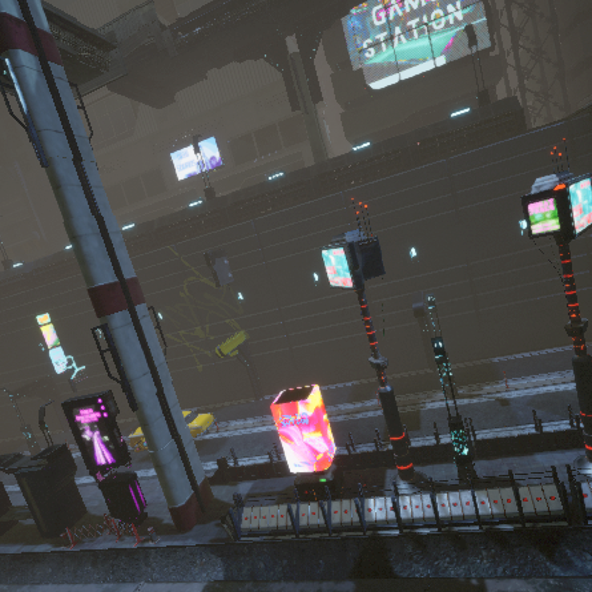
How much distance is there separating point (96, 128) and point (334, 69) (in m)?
26.6

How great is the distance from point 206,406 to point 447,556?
71.8 feet

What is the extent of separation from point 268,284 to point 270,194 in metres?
5.74

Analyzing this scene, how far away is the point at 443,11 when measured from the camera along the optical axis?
3201 centimetres

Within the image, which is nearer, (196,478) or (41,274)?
(196,478)

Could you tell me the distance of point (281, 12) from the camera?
27.0m

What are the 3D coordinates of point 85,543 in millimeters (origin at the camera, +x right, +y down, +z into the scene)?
(-9018, 10647, 17579)

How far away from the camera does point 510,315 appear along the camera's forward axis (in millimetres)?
24743

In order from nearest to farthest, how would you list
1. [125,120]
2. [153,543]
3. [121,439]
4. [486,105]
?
[153,543], [121,439], [486,105], [125,120]

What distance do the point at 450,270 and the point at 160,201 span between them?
3260cm

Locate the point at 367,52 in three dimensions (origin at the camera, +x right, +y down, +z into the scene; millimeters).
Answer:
(5478, -18430, 33786)

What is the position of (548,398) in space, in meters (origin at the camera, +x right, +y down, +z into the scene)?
(11.46, 4.69, 19.04)

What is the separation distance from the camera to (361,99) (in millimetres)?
36066

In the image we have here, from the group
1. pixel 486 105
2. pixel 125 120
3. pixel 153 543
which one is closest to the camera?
pixel 153 543

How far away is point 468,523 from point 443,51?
3220 cm

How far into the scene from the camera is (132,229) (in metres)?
31.4

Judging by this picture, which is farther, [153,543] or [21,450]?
[21,450]

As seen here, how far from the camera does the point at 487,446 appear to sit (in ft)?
52.3

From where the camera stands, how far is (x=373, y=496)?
1430cm

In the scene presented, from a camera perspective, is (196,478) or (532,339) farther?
(532,339)

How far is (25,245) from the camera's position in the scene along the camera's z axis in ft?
165

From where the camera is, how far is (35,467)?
18493 mm

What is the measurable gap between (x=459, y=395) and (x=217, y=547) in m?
13.7
